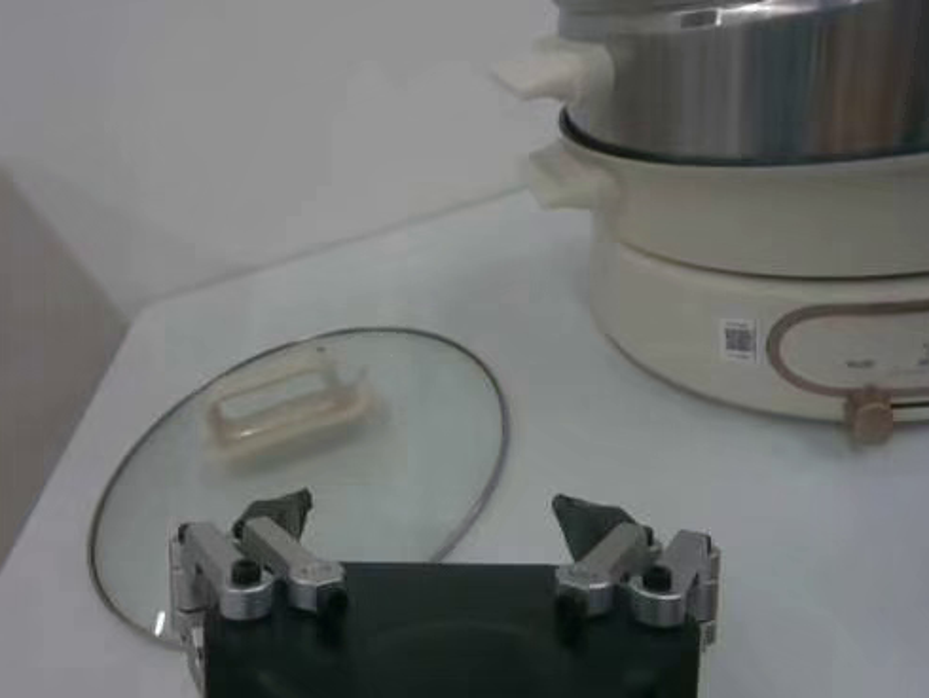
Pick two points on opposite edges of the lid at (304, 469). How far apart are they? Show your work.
Actual size ≈ 28.0 cm
Edges: (92, 536), (505, 407)
Apparent size = √((505 − 92)² + (536 − 407)²) = 433 px
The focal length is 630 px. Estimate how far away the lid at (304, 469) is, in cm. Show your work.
Distance = focal length × actual size / apparent size = 630 × 28.0 / 433 = 40.7 cm
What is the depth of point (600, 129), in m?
0.32
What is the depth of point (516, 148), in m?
0.67
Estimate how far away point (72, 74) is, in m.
0.59
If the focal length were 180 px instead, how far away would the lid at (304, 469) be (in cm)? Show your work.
Distance = focal length × actual size / apparent size = 180 × 28.0 / 433 = 11.6 cm
